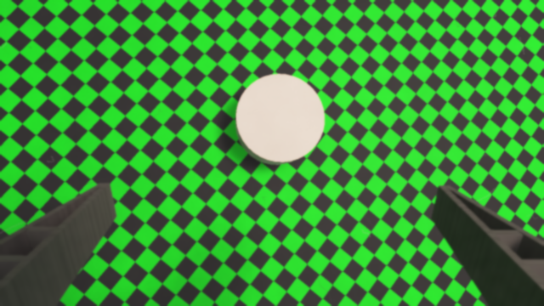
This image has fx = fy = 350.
Hey, is the hand aimed at the spot at <195, 79> to within about 3 cm? Format: JSON
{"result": false}
In which lateral direction, left or right, does the spot at <486, 156> sit relative to the gripper? Format: JSON
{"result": "right"}
Please say if the spot at <425, 120> is on the left or right of the tool. Format: JSON
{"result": "right"}
Say whether the cap located at <279, 119> is less than 20 cm from the pincer tips. Format: JSON
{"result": true}
